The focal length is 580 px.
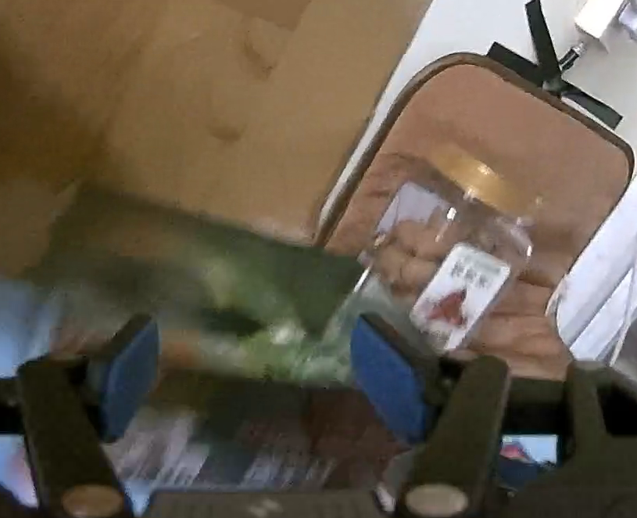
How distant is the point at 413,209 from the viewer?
0.402 metres

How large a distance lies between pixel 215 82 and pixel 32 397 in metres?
0.300

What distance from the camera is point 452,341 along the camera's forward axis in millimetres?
410

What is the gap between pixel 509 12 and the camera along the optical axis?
0.405 meters

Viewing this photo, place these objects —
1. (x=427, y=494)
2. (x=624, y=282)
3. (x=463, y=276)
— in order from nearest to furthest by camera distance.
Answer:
(x=427, y=494) → (x=463, y=276) → (x=624, y=282)

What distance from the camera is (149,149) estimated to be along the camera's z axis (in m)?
0.358

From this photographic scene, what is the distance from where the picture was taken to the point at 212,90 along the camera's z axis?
13.79 inches

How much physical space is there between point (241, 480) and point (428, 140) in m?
0.282

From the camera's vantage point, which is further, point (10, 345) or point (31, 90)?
point (31, 90)

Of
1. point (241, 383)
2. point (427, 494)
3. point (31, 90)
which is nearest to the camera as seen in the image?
point (427, 494)

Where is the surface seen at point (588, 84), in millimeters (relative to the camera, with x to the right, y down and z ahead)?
(257, -155, 487)

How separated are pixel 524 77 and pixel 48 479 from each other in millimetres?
468

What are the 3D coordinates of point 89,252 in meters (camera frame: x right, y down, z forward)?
(-0.121, -0.002, 0.292)

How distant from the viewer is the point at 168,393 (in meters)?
0.211

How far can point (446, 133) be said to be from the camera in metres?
0.430

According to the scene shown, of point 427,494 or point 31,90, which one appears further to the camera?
point 31,90

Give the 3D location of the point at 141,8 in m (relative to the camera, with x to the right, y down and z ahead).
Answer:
(-0.100, -0.142, 0.298)

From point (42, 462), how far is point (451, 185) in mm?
339

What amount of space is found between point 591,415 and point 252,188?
0.352m

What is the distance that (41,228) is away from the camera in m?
0.339

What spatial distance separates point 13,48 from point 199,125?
130 mm

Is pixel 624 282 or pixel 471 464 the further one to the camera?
pixel 624 282

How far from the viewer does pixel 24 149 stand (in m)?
0.318
